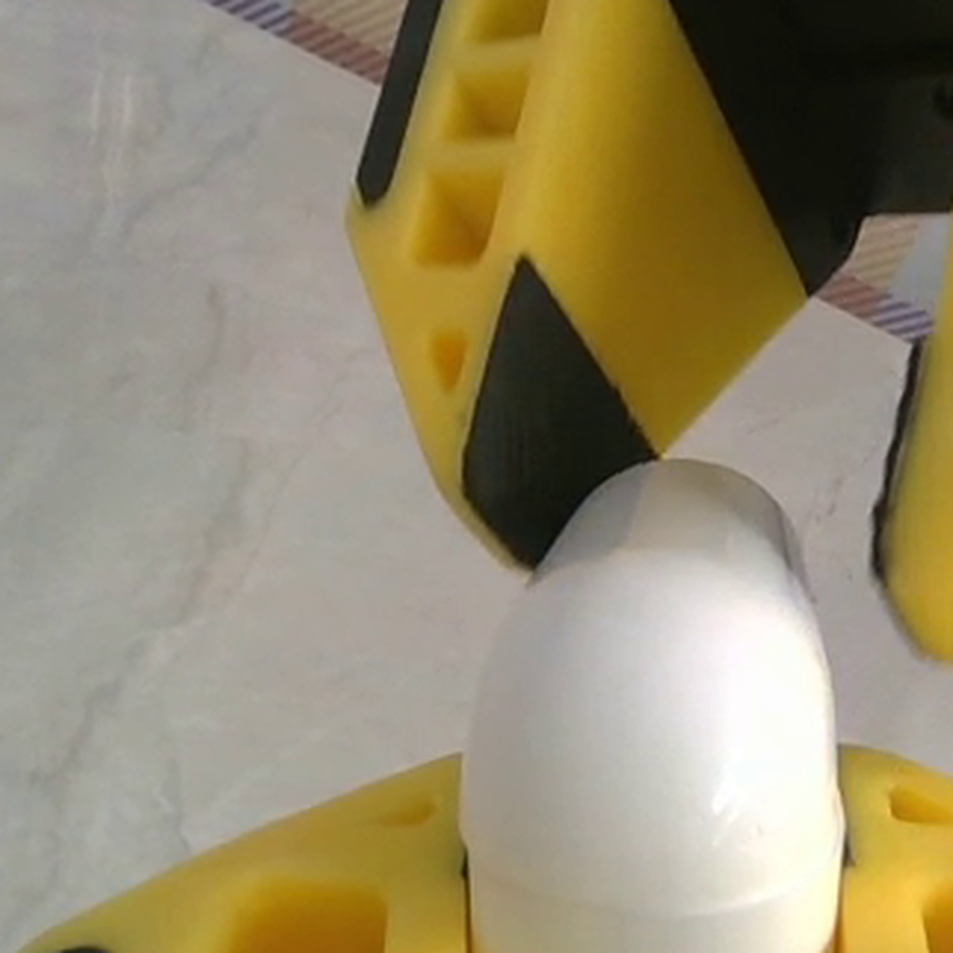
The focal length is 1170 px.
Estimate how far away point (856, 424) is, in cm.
59.3
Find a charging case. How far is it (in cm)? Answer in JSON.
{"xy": [658, 741], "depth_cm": 5.7}
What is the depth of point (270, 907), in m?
0.066
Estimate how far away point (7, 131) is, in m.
0.538
